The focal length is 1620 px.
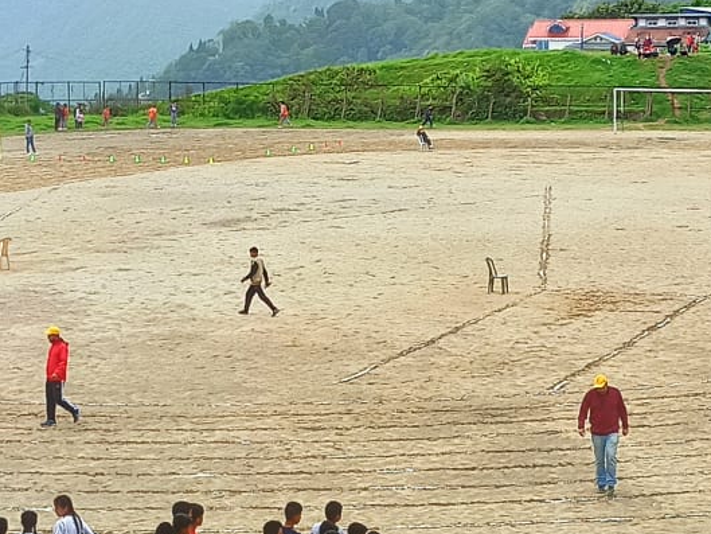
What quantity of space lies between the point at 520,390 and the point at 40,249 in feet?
53.6

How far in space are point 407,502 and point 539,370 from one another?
6.40m

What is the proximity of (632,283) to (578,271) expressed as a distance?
5.30 feet

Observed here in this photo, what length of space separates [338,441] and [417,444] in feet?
3.12

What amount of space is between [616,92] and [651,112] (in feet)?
6.53

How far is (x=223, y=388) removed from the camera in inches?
875

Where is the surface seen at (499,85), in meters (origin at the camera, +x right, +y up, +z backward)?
(6.93, 8.75, -77.69)

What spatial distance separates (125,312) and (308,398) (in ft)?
23.2

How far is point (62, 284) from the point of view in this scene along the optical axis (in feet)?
101

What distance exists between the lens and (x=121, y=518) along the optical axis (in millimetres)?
16443

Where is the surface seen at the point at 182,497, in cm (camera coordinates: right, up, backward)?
(-182, -241, -1715)

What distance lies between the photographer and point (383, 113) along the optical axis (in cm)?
7679

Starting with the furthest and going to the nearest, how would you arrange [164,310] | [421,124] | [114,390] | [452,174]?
1. [421,124]
2. [452,174]
3. [164,310]
4. [114,390]

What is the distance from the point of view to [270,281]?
30.4 m

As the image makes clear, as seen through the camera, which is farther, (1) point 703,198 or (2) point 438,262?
(1) point 703,198

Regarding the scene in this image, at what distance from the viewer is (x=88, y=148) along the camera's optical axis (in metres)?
60.6

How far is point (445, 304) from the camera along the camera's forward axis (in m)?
27.8

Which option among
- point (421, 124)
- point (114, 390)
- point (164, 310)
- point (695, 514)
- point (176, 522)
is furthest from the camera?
point (421, 124)

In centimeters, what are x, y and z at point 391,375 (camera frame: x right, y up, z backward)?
(51, -152, -2270)

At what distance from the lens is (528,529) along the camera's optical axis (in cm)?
1610

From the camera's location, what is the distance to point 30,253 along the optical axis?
34721 millimetres

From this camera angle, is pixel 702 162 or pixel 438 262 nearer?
pixel 438 262

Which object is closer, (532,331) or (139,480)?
(139,480)
